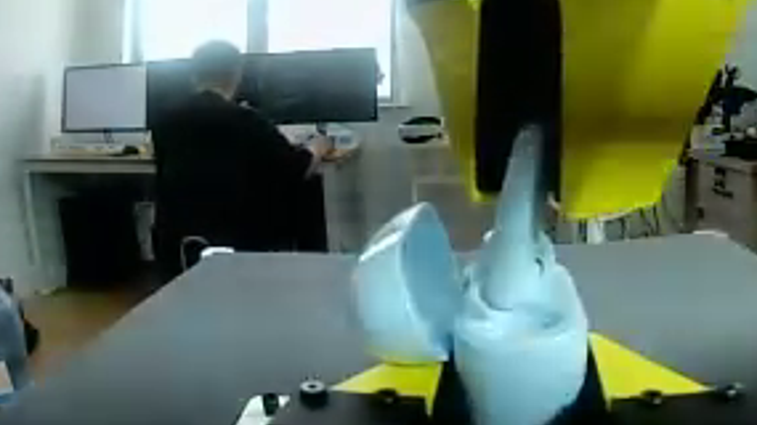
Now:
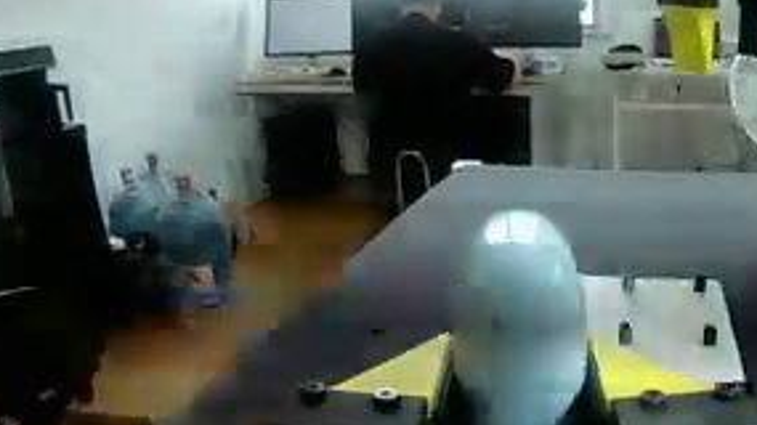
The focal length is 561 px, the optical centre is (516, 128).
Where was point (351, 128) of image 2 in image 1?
[147, 212]
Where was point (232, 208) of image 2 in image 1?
[28, 298]
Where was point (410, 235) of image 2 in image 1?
[129, 337]
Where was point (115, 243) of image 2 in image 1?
out of view
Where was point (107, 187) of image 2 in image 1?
out of view
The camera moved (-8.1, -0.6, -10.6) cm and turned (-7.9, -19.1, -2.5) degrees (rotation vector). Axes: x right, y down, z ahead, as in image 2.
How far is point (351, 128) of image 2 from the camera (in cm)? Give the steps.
In image 1: (147, 212)
Lens distortion: too large to triangulate
Estimated depth ≈ 317.6 cm
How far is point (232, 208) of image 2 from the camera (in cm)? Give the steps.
In image 1: (28, 298)
Lens distortion: too large to triangulate
Estimated depth ≈ 270.8 cm
